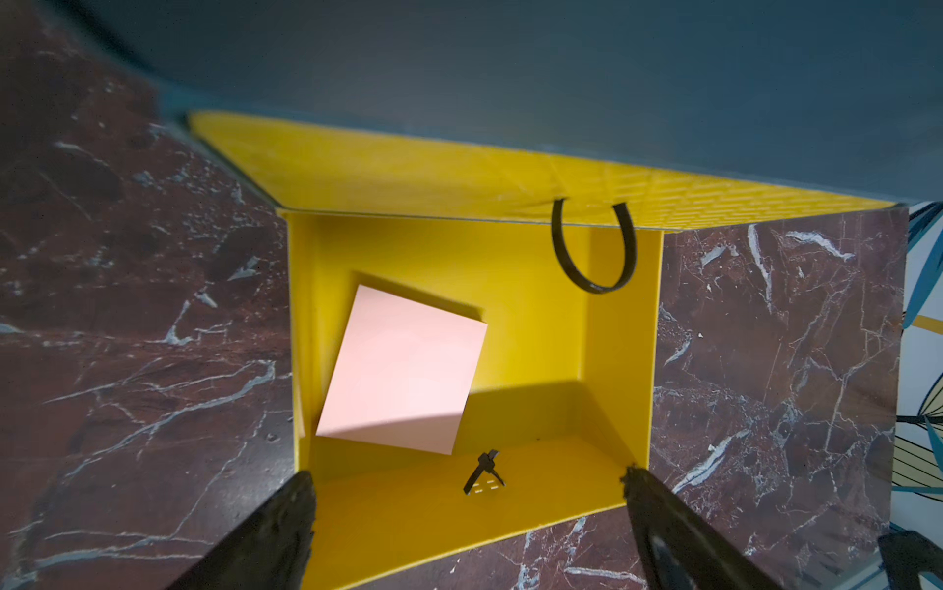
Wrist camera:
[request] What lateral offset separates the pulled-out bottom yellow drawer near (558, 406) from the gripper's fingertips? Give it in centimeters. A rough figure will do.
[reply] Maybe 6 centimeters right.
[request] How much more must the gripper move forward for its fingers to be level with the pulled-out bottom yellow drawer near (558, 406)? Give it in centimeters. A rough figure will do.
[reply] Roughly 12 centimeters.
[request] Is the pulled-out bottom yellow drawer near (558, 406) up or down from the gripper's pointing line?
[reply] Go down.
